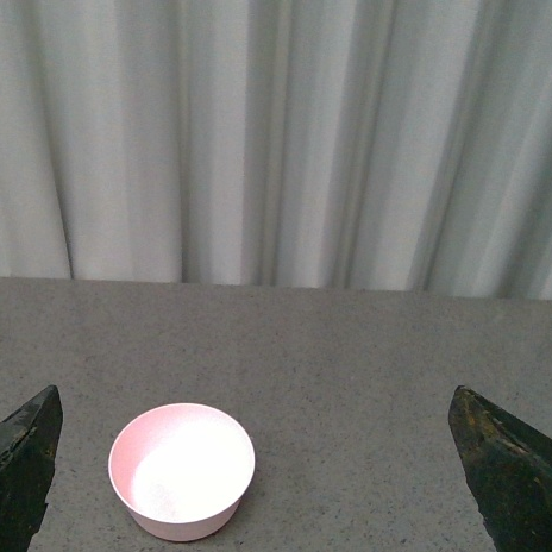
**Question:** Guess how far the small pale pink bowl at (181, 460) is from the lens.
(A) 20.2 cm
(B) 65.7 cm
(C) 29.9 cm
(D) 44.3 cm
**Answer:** (D) 44.3 cm

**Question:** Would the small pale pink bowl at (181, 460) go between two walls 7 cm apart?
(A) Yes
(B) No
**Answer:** (B) No

